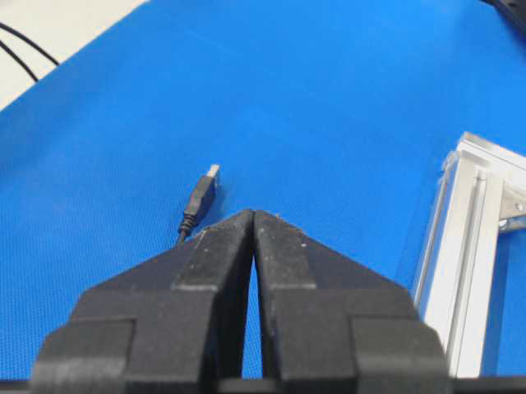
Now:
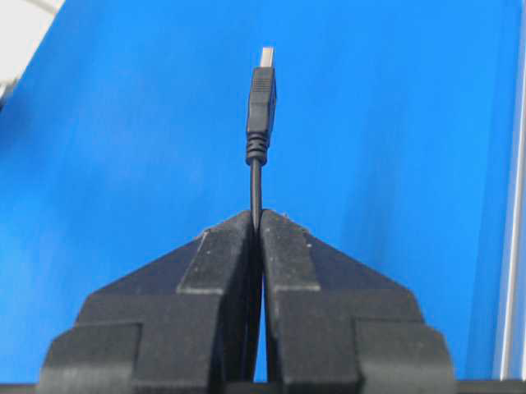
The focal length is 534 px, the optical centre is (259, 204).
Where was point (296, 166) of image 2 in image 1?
hidden
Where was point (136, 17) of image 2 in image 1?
[108, 100]
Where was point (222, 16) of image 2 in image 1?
[185, 121]
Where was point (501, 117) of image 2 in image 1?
[404, 271]
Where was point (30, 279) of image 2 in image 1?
out of view
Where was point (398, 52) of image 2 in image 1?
[328, 193]
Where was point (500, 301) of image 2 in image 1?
out of view
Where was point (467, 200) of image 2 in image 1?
hidden
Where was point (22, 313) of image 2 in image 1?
out of view
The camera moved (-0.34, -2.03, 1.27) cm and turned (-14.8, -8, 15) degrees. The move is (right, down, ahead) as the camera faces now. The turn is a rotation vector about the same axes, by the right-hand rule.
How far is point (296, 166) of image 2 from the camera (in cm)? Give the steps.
In image 1: hidden, so can't triangulate
Estimated depth ≈ 25.2 cm
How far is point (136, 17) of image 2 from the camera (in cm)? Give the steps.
In image 1: (108, 100)
Lens distortion: small
Without the rotation = (108, 100) rotated by (14.8, 8, -15) degrees = (136, -10)
Disparity in y = -10 - 17 = -27 px
Pixels from centre = -10 - 204 = -214 px
Depth = (focal length * move down - pixels from centre * move ahead) / disparity = (534 * (-2.03) - (-214) * 1.27) / (-27) = (-1084.02 - (-271.78)) / (-27) = -812.24 / (-27) = 30.1 cm
